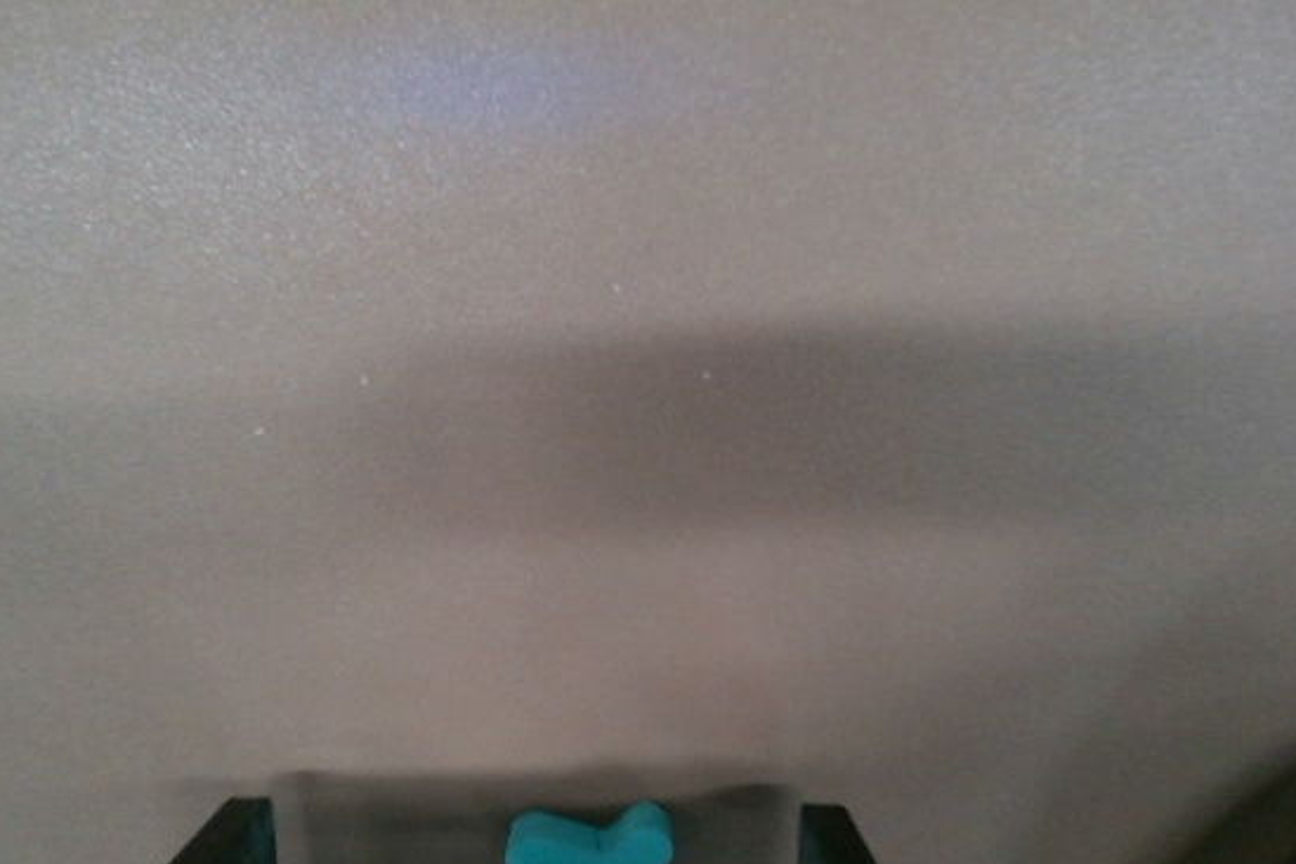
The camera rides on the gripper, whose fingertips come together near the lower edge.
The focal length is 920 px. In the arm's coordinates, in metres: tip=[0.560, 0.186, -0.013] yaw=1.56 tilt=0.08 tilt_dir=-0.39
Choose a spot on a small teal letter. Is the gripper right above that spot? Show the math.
Small teal letter: pixel (591, 853)
Going straight down, the gripper lands at: (545, 827)
Offset right in the image ≈ 0.009 m
Offset up in the image ≈ 0.005 m, after correcting for the viewing angle (in raw pixels, the point is below the landing spot)
Image right, in the arm's axes = (cos(yaw), sin(yaw)) = (cos(1.56), sin(1.56)) = (0.011, 1.000)
Image up, in the arm's axes = (-sin(yaw), cos(yaw)) = (-1.000, 0.011)
Move = offset right * image right + offset up * image up = 0.009 * (0.011, 1.000) + 0.005 * (-1.000, 0.011) = (-0.005, 0.009) m
Target = tip + move = (0.560, 0.186) + (-0.005, 0.009) = (0.555, 0.195) m
Length of the move = sqrt((-0.005)^2 + 0.009^2) = 0.010 m
Lined up (within 0.02 m)? 0.010 < 0.02, so yes
